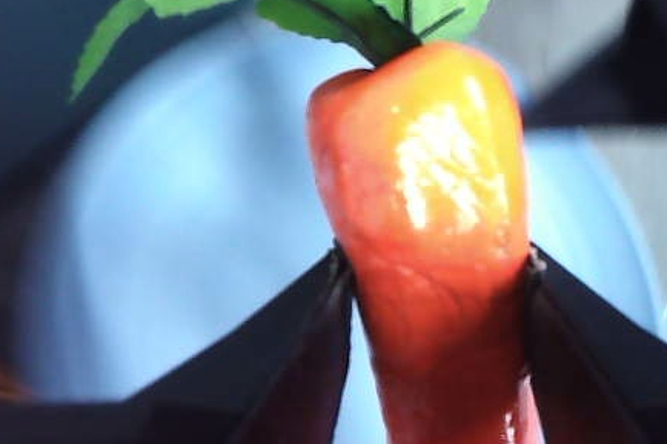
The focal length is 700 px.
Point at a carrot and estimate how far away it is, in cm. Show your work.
Location: (414, 139)
Edges: (356, 278), (525, 263)
Span in pixels = sqrt((525 - 356)**2 + (278 - 263)**2) = 170 px
True span ~ 2.8 cm
Distance = focal length * true span / span in pixels = 700 * 2.8 / 170 = 11.5 cm
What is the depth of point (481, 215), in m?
0.11
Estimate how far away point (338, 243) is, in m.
0.12
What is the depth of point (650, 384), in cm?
8.1
